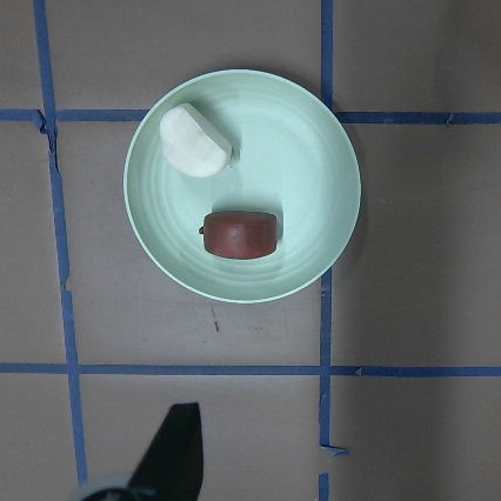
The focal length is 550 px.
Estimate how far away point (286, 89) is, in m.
0.457
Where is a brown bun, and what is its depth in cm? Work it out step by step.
Position in the image: (240, 235)
Edges: (204, 235), (276, 235)
Apparent size = 276 - 204 = 72 px
True size: about 6.2 cm
Depth = focal length * true size / apparent size = 550 * 6.2 / 72 = 47.4 cm
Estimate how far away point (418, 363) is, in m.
0.522
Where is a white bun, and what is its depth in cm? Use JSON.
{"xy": [195, 140], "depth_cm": 45.4}
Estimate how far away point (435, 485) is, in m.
0.549
